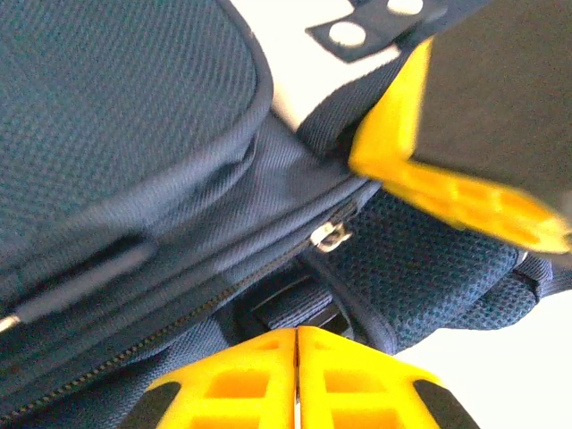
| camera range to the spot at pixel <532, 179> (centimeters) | 6.4 |
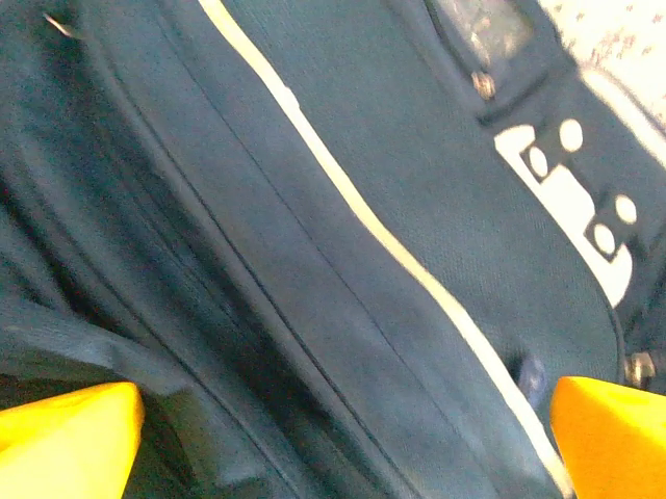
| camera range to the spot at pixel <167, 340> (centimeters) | 10.5 |
